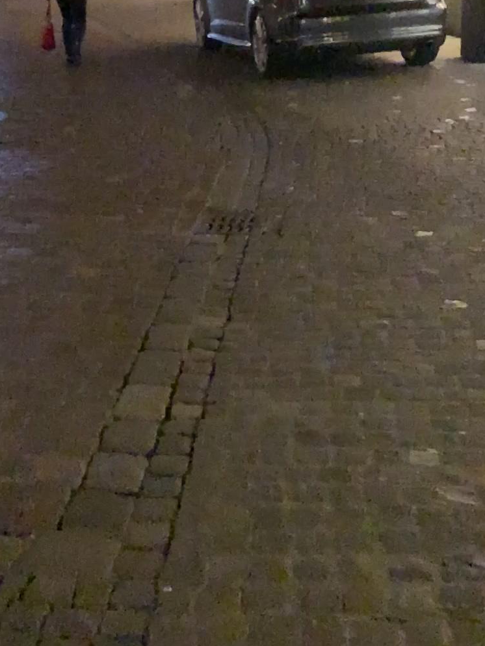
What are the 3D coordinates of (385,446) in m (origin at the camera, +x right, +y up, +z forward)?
(0.39, -0.33, 2.81)

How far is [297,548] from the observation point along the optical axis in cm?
236

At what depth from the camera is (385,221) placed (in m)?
4.91

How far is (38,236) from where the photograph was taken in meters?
4.67

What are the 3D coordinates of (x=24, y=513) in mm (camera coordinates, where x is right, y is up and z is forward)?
(-524, -459, 2513)

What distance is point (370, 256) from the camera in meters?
4.43

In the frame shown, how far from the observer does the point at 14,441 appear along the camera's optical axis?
112 inches

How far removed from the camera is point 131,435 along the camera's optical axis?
2.90 meters

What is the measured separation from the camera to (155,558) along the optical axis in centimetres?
235

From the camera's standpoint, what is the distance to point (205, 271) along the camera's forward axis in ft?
14.1

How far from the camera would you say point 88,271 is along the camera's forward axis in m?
4.25
